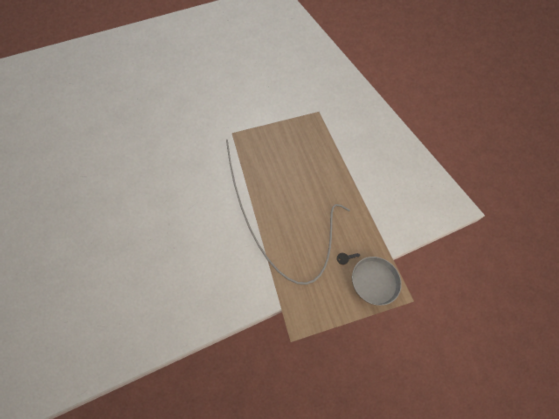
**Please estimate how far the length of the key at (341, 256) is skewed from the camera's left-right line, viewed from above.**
3 deg

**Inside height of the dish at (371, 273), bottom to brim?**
0.5 inches

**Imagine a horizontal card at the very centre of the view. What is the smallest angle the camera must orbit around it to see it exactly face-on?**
27 deg

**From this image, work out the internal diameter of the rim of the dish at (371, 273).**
2.9 inches

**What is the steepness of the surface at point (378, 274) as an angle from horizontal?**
0 deg

